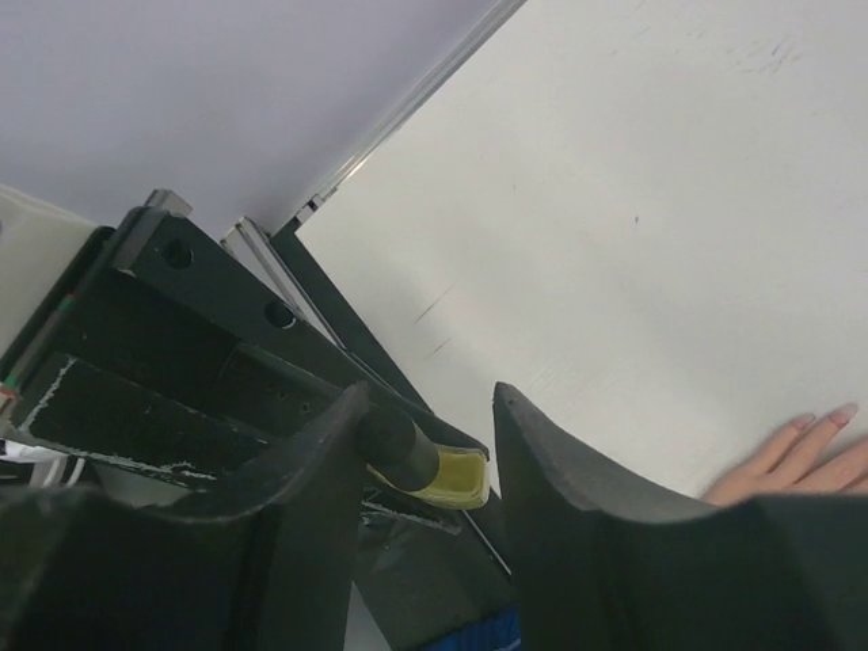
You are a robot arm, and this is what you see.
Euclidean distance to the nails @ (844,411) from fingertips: 0.405 metres
